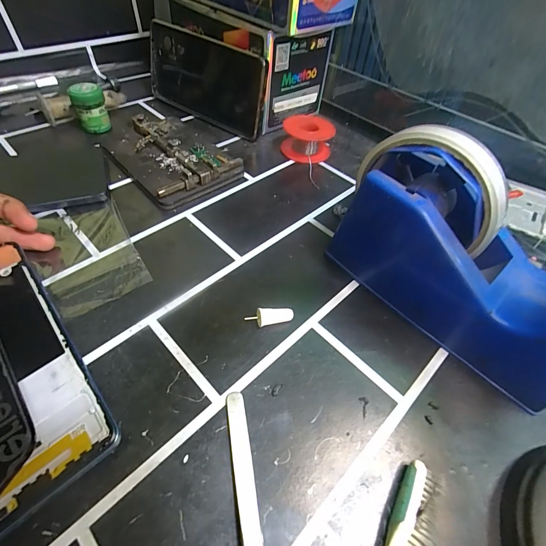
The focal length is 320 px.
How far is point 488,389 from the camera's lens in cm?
18.7

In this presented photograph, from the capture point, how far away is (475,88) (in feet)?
0.923

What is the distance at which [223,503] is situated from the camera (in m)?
0.144

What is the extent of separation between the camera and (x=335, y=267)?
23.6 cm

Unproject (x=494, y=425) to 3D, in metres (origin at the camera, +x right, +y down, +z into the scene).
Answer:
(0.122, 0.084, 0.174)

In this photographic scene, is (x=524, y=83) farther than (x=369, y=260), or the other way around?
(x=524, y=83)

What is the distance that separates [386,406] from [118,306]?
17.5 cm

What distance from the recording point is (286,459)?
15.7 cm

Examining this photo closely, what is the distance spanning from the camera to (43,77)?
387 mm

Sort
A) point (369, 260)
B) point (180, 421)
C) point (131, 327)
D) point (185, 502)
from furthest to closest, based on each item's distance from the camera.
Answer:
point (369, 260) → point (131, 327) → point (180, 421) → point (185, 502)

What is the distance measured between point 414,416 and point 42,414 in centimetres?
19.1

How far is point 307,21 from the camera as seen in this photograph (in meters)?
0.284

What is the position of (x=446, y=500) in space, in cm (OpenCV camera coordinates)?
(8.2, 10.8, 15.0)

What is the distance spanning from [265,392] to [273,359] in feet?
0.066

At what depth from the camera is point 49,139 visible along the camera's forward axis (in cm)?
32.6

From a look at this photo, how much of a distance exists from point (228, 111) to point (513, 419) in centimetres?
46.4

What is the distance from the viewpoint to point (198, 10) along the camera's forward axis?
1.102ft

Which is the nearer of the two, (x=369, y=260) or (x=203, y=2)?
(x=369, y=260)

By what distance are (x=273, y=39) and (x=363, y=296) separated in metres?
0.252

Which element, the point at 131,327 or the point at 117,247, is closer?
the point at 131,327

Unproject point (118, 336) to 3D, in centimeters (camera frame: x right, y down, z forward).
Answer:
(-9.4, 3.9, 19.2)

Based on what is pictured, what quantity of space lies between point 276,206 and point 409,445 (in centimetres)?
19.9

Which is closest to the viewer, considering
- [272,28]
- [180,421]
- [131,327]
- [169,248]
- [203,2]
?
[180,421]
